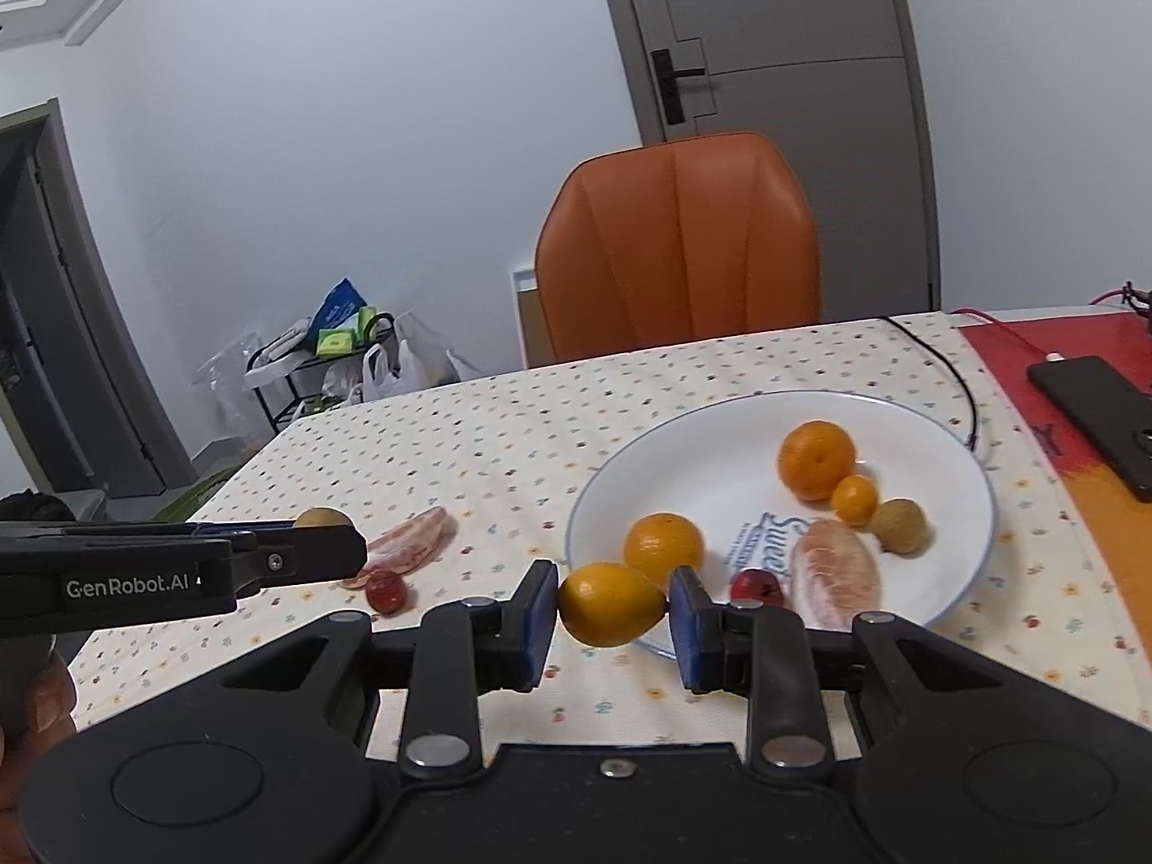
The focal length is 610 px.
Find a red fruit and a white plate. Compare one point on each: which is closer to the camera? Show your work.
Red fruit: pixel (756, 582), depth: about 25.3 cm
White plate: pixel (706, 464), depth: about 35.6 cm
Compare the depths: 25.3 < 35.6
Closer to the camera: red fruit
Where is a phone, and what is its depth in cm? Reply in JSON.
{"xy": [1140, 442], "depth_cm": 27.0}
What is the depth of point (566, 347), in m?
1.03
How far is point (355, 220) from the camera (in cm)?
193.8
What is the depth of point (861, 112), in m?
1.55
